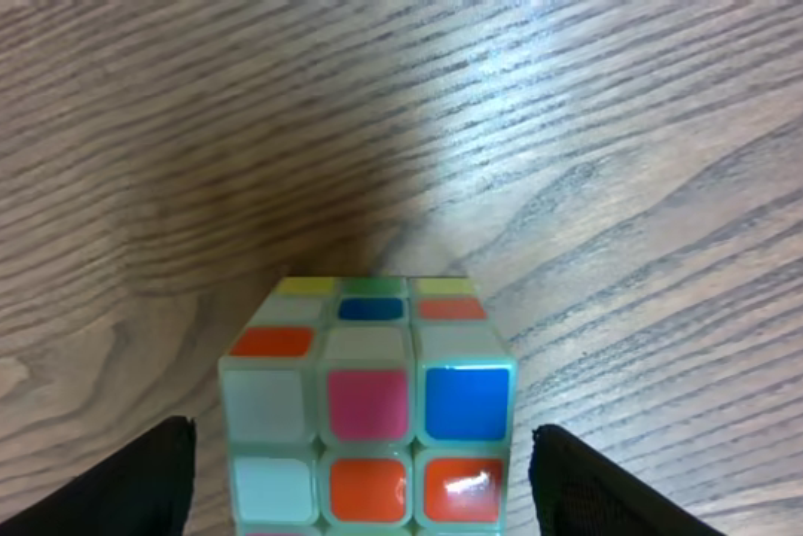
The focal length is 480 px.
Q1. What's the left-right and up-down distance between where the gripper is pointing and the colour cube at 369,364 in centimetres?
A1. Right 0.2 cm; up 1.4 cm.

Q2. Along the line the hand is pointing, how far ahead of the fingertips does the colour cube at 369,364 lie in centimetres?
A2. 0.6 cm.

